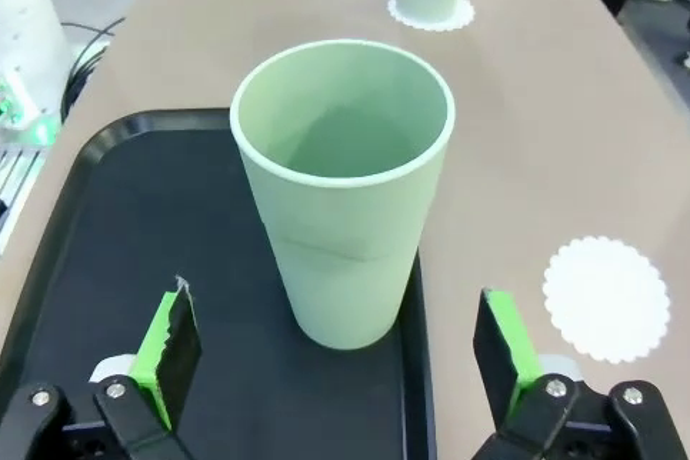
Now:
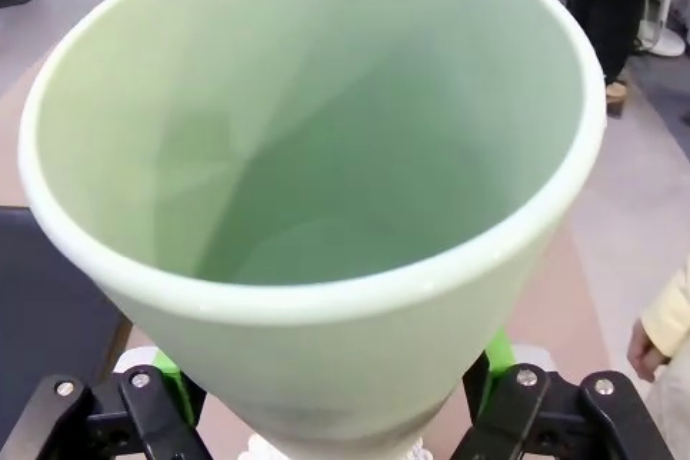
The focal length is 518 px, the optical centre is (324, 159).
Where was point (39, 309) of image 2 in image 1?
hidden
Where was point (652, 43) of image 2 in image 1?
out of view
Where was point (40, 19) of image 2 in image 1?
out of view
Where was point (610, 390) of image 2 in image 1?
on the gripper
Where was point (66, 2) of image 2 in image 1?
out of view
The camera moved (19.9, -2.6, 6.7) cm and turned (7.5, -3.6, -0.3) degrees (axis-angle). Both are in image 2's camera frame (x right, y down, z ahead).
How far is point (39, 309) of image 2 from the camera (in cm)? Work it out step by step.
Same point in image 1: hidden, so can't triangulate
Depth by eye ~ 30.3 cm
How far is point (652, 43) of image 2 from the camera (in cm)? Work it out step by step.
Same point in image 1: out of view, so can't triangulate
Depth by eye ~ 229.1 cm
